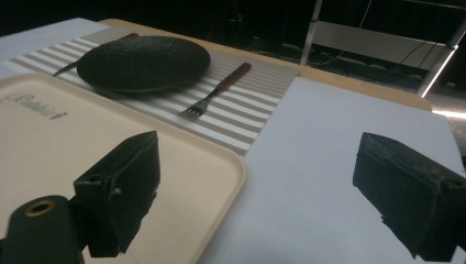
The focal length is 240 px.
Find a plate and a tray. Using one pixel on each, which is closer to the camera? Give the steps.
Plate: pixel (150, 63), depth ≈ 41.7 cm
Tray: pixel (64, 124), depth ≈ 29.0 cm
Compare the depths: 29.0 < 41.7
Closer: tray
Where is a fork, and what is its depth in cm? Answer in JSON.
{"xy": [196, 110], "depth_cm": 32.8}
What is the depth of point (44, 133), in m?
0.276
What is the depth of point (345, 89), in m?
0.403
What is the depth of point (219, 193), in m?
0.229
